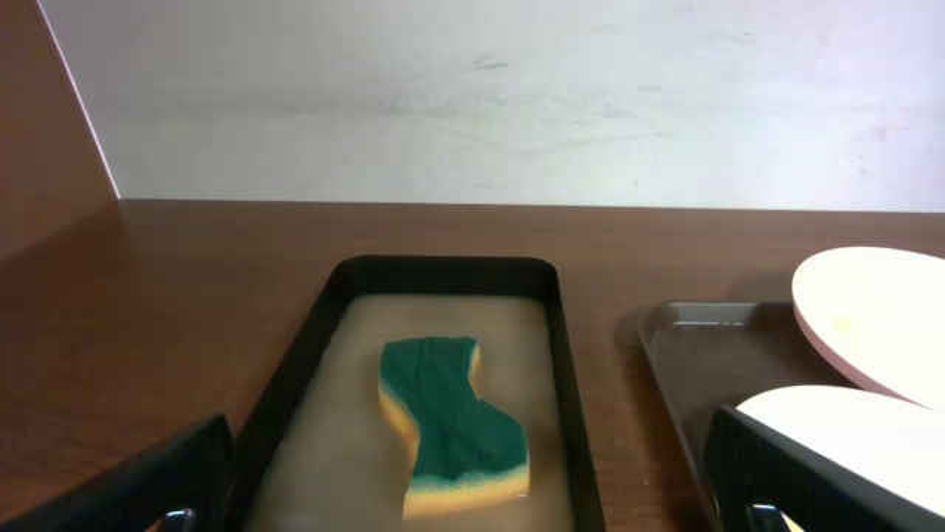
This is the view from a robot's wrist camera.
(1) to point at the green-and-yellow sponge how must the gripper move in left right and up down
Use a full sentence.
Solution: The end effector points straight at the green-and-yellow sponge after shifting 3 millimeters left and 130 millimeters down.
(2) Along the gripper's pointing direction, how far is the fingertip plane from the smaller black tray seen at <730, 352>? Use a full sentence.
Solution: The fingertips would draw level with the smaller black tray seen at <730, 352> after a forward move of 234 millimeters.
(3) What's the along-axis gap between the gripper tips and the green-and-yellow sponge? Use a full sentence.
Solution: In the gripper's forward direction, the gap from the tips to the green-and-yellow sponge measures 123 millimeters.
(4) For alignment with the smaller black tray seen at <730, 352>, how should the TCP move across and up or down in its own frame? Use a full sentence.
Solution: To line the gripper up with the smaller black tray seen at <730, 352> in its own frame, it should move 200 millimeters right and 150 millimeters down.
